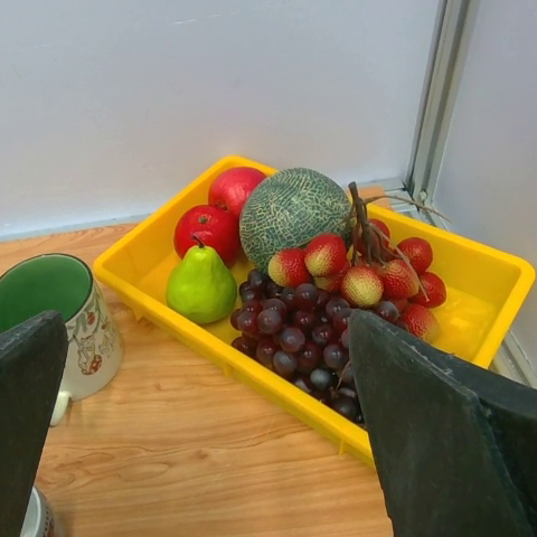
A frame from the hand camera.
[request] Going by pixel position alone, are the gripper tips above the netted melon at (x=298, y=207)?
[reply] No
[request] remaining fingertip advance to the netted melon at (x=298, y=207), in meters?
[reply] 0.254 m
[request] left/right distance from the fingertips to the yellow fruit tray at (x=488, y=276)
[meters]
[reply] Right by 0.277 m
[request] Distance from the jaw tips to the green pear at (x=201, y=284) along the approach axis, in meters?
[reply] 0.208 m
